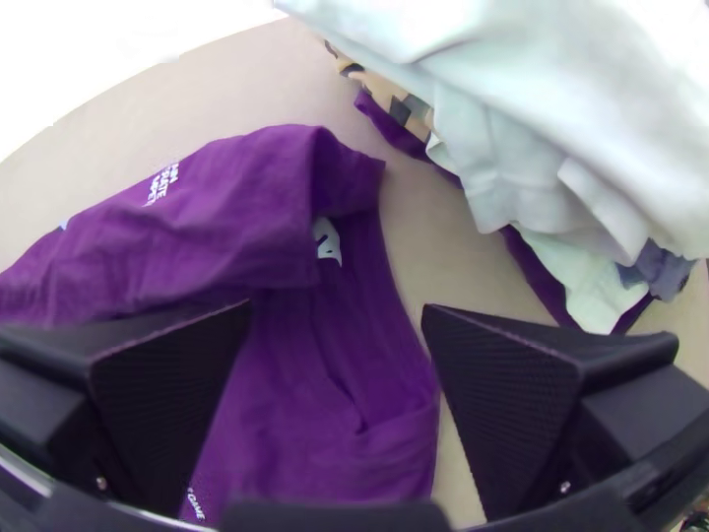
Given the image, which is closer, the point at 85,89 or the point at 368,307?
the point at 368,307

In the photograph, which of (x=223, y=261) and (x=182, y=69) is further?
(x=182, y=69)

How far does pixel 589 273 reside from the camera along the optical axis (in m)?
0.170

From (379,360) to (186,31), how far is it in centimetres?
36.5

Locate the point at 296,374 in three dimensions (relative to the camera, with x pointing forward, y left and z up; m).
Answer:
(0.208, 0.036, -0.071)

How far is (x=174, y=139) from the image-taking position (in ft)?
0.798

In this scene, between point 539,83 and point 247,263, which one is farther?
point 247,263

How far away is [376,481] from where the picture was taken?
0.195m

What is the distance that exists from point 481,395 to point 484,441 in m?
0.015

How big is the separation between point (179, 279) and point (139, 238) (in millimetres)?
40

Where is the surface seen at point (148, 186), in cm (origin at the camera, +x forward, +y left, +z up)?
(17.9, 12.9, 4.7)

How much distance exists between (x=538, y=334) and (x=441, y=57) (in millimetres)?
108

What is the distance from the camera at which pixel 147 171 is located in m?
0.242

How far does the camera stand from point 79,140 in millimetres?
255

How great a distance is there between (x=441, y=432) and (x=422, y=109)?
0.683 feet

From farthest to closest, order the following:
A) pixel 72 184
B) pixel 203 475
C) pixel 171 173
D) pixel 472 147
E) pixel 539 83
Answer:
1. pixel 72 184
2. pixel 203 475
3. pixel 171 173
4. pixel 472 147
5. pixel 539 83

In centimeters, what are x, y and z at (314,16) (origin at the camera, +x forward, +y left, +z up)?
(13.0, 1.8, 12.0)

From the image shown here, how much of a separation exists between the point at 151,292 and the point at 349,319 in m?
0.123

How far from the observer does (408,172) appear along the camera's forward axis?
226 millimetres

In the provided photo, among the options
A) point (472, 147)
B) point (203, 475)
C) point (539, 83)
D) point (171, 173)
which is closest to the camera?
point (539, 83)

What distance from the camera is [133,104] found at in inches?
9.96

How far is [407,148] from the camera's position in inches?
8.68

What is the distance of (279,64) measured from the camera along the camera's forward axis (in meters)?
0.244
